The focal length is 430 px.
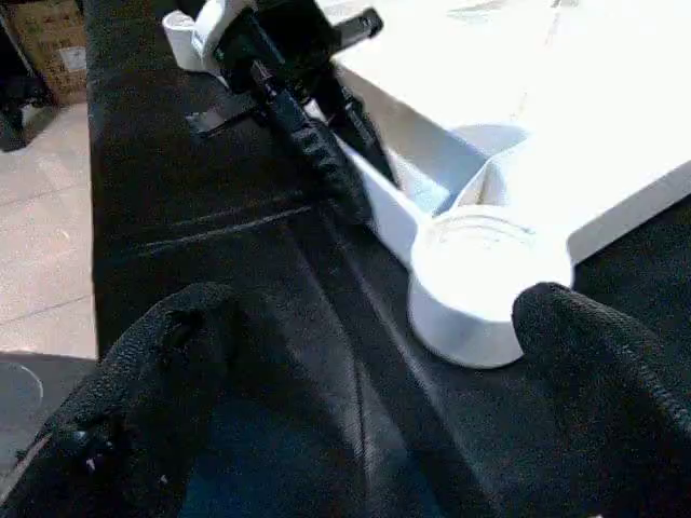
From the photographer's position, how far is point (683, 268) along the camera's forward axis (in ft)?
0.766

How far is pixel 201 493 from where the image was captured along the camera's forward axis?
16.1 cm

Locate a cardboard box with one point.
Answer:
[44,44]

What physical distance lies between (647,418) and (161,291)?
0.214m

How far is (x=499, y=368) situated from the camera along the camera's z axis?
19.7 centimetres

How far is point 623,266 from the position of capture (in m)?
0.234

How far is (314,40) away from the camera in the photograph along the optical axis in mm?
214

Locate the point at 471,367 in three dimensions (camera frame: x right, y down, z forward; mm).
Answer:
(59, 47, 196)

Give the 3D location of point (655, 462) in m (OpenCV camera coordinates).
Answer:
(0.042, 0.027, 0.057)

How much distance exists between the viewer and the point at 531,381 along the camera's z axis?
19.3 cm

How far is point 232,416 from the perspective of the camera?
18.1cm

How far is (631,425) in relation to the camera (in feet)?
0.200
